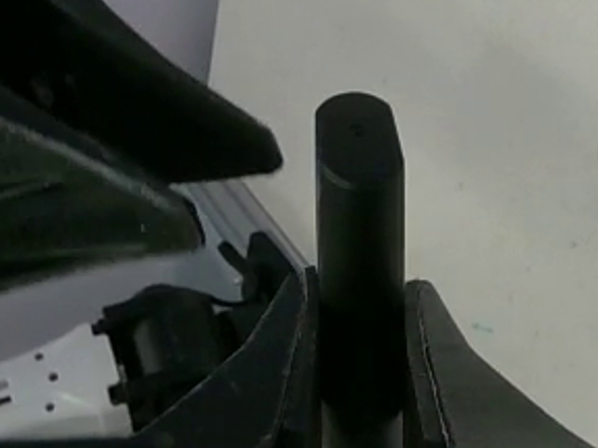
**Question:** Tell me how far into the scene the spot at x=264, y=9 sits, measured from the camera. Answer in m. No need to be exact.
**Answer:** 0.65 m.

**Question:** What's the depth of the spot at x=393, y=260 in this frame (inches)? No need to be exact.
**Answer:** 5 in.

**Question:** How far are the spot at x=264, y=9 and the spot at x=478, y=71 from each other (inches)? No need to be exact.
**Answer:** 11 in.

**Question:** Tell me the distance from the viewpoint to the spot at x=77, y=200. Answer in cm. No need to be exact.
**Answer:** 19 cm.

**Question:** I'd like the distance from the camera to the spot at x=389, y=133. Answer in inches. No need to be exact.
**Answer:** 5 in.

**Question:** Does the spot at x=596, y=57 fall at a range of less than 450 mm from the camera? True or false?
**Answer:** True.

